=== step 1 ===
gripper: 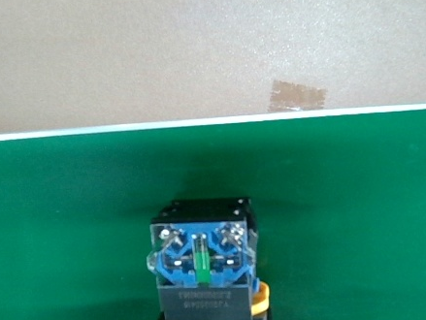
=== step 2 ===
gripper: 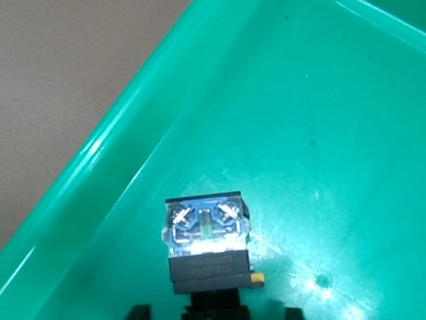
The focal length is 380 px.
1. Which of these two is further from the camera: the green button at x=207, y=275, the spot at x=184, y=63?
the spot at x=184, y=63
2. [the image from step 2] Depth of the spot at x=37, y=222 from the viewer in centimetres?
around 16.4 cm
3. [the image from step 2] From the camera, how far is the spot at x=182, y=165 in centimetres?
around 19.3 cm
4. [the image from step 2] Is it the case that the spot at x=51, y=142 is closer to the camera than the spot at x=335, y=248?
no
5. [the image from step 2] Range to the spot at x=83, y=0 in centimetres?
around 22.6 cm
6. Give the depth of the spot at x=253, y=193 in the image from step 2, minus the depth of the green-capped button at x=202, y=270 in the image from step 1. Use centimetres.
6.1 cm
